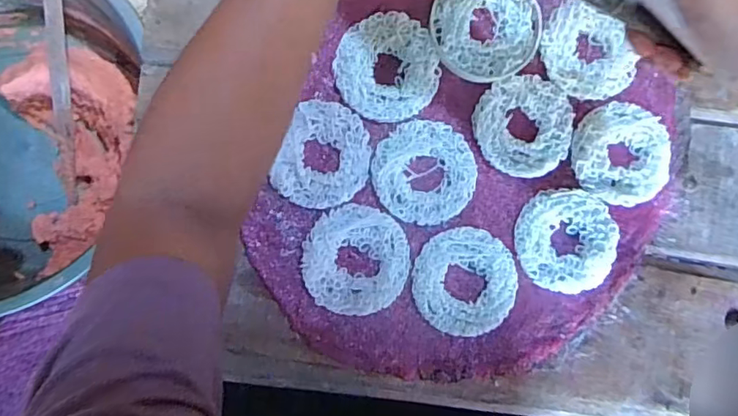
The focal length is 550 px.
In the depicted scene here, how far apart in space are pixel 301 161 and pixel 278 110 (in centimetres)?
7.9

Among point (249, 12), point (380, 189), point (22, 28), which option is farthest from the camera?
point (22, 28)

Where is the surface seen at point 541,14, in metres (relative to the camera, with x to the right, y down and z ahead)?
(0.137, -0.154, 0.436)

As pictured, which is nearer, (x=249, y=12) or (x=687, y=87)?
(x=249, y=12)

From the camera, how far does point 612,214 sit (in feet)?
1.432

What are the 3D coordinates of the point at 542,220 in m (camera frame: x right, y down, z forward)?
(0.136, 0.009, 0.430)

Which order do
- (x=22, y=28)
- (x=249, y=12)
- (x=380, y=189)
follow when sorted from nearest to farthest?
(x=249, y=12)
(x=380, y=189)
(x=22, y=28)

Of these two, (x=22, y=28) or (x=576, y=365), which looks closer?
(x=576, y=365)

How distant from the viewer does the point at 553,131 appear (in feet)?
1.434

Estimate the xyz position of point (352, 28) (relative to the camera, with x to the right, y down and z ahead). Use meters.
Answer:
(-0.013, -0.138, 0.422)

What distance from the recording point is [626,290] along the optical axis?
0.439 m

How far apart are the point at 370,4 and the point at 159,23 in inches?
6.36

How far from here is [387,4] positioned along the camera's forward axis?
0.429 m

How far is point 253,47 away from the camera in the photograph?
1.023 ft

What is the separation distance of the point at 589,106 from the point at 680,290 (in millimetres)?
166

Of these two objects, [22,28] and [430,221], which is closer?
[430,221]

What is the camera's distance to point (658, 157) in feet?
1.450

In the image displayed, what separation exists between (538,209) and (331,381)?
20.9 centimetres

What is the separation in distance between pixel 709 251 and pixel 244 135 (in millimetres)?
386

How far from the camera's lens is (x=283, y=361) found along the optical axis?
0.418 meters

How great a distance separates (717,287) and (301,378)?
344 mm

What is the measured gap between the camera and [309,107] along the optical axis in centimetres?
41.8

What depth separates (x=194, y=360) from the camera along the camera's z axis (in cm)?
27.2
